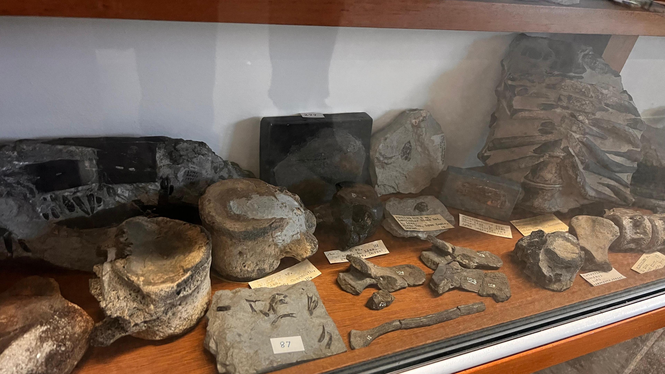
Q: How far away does the handwritten label card located at (x=288, y=275) sit from the point where this was shot?
A: 0.500 meters
Q: How long is the handwritten label card located at (x=288, y=275), measured along its longest visible side?
A: 0.072 meters
Q: how far is the dark grey rock slab located at (x=480, y=193) from the handwritten label card located at (x=288, y=275) in real life
A: 0.284 meters
Q: What's the depth of the dark grey rock slab located at (x=480, y=193) in this frame?
A: 0.634 meters
